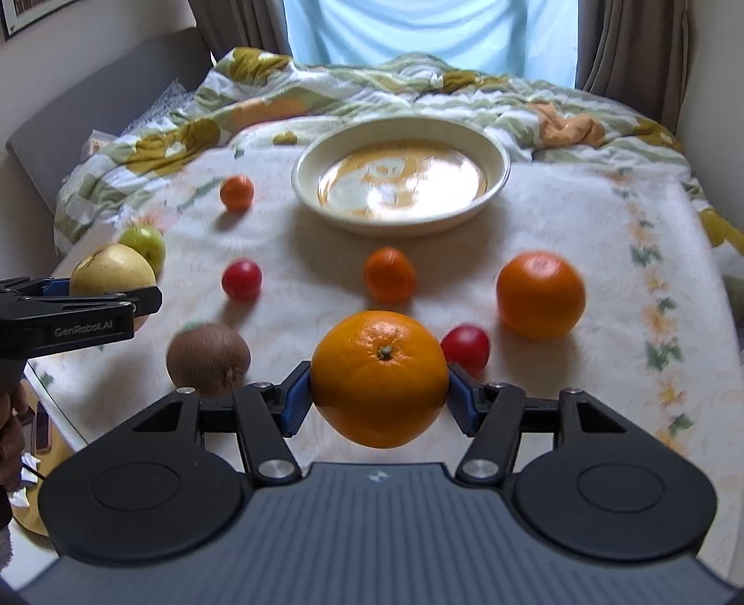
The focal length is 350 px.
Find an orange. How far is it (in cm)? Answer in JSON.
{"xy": [378, 370], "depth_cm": 11.0}
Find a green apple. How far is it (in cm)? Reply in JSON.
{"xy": [143, 238], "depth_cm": 26.5}
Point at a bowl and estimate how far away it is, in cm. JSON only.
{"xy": [404, 175], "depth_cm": 32.6}
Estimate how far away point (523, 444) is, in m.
0.156
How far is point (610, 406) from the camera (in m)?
0.165
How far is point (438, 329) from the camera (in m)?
0.219
